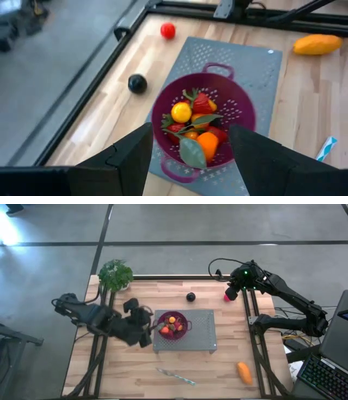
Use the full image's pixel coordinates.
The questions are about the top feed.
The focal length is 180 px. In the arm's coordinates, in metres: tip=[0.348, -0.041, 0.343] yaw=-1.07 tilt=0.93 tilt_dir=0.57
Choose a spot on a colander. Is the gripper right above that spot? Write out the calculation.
Colander: pixel (238, 109)
Where the gripper would land: (194, 181)
Gap right in the image ~ 0.077 m
Gap up in the image ~ 0.099 m
Image right, in the arm's axes = (cos(yaw), sin(yaw)) = (cos(-1.07), sin(-1.07)) = (0.480, -0.877)
Image up, in the arm's axes = (-sin(yaw), cos(yaw)) = (0.877, 0.480)
Move = gap right * image right + gap up * image up = 0.077 * (0.480, -0.877) + 0.099 * (0.877, 0.480) = (0.124, -0.020) m
New position = tip + move = (0.348, -0.041) + (0.124, -0.020) = (0.472, -0.061) m
Length of the move = sqrt(0.124**2 + (-0.020)**2) = 0.126 m
Lined up (within 0.02 m)? 0.126 >= 0.02, so no
